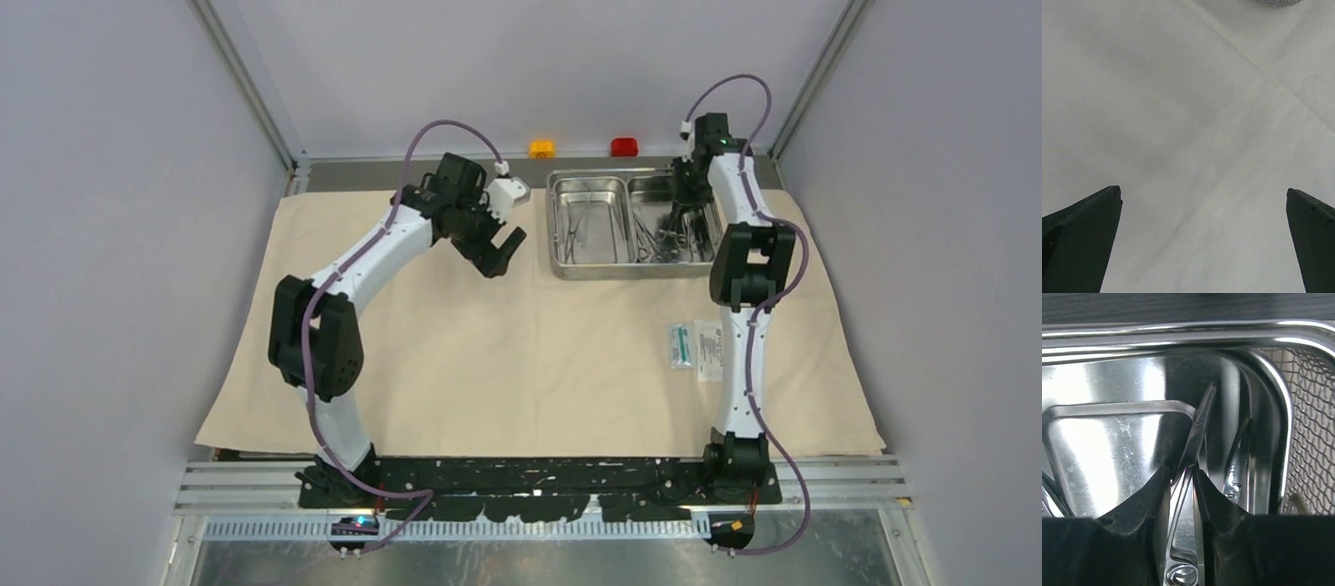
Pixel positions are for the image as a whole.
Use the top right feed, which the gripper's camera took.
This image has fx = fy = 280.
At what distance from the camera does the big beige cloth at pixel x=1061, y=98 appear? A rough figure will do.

252 mm

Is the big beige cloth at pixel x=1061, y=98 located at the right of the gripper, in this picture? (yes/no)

no

